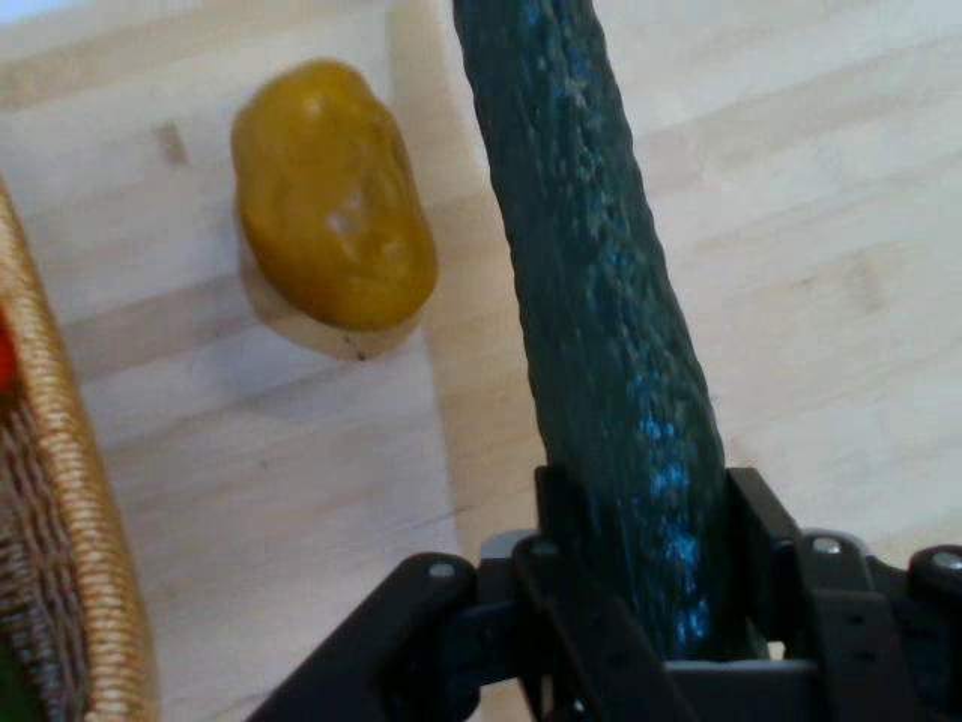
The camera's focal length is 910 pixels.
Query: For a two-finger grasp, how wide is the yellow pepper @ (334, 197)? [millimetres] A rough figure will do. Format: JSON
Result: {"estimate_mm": 57}
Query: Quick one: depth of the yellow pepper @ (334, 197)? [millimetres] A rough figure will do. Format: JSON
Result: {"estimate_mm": 282}
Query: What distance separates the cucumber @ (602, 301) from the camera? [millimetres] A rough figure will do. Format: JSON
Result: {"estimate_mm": 169}
